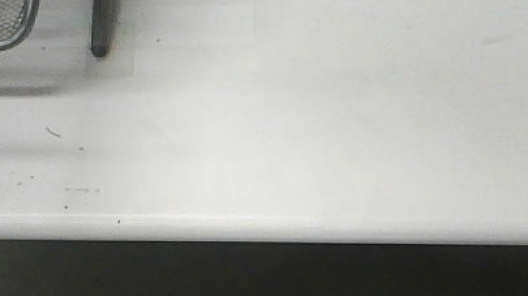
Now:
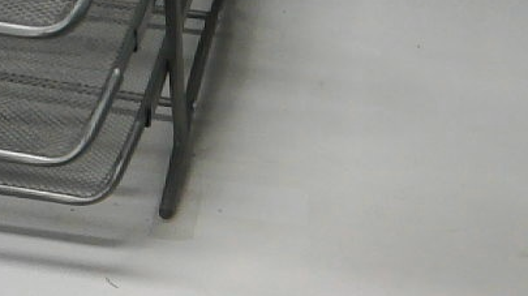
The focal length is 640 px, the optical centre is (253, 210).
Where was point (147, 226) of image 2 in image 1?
[81, 67]
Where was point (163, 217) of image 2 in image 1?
[97, 55]
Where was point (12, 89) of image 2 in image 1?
out of view
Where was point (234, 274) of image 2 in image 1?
[182, 106]
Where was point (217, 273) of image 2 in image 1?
[163, 107]
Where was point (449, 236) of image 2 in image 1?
[407, 33]
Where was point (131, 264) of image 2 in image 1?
[70, 110]
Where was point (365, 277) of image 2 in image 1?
[321, 89]
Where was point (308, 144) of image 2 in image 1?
out of view
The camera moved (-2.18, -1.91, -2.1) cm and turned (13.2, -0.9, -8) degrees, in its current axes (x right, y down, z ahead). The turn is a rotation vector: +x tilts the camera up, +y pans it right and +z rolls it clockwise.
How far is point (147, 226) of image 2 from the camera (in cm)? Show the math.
In image 1: (81, 67)
Lens distortion: small
With the camera's turn undone = (81, 67) rotated by (-13.2, 0.9, 8) degrees = (107, 196)
Shift in x = 107 − 147 = -40 px
Pixels from centre = 107 − 253 = -146 px
Depth = (focal length × move right − pixels from centre × move ahead) / shift = (640 × (-2.18) − (-146) × (-2.1)) / (-40) = (-1395.2 − 306.6) / (-40) = -1701.8 / (-40) = 42.5 cm
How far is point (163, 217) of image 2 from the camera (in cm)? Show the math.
In image 1: (97, 55)
Lens distortion: small
With the camera's turn undone = (97, 55) rotated by (-13.2, 0.9, 8) degrees = (125, 187)
Shift in x = 125 − 163 = -38 px
Pixels from centre = 125 − 253 = -128 px
Depth = (focal length × move right − pixels from centre × move ahead) / shift = (640 × (-2.18) − (-128) × (-2.1)) / (-38) = (-1395.2 − 268.8) / (-38) = -1664 / (-38) = 43.8 cm
